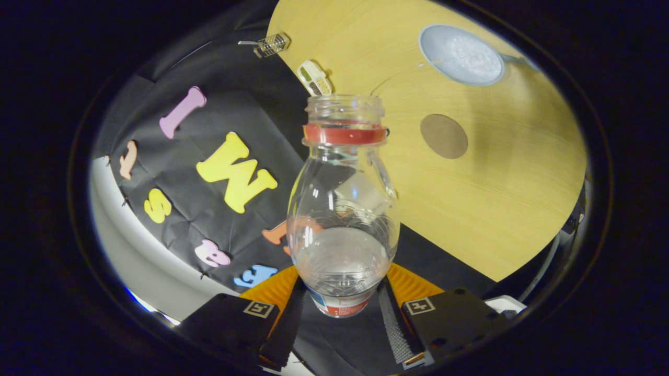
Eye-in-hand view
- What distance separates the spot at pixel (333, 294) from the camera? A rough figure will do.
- Approx. 9 cm.
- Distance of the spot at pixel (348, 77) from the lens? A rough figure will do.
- Approx. 30 cm.
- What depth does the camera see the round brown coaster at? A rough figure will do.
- Approx. 23 cm.
